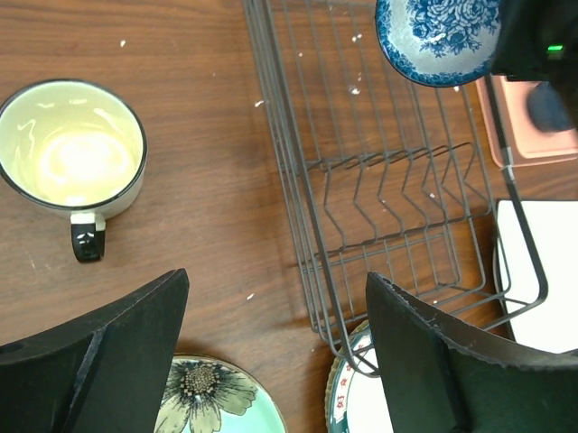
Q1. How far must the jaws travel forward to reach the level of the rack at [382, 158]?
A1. ~26.9cm

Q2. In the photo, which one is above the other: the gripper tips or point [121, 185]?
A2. point [121, 185]

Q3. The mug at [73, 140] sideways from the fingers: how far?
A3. left: 17.6cm

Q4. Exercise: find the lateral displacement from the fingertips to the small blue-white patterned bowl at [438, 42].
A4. right: 14.1cm

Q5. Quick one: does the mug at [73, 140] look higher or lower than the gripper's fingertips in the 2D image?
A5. higher

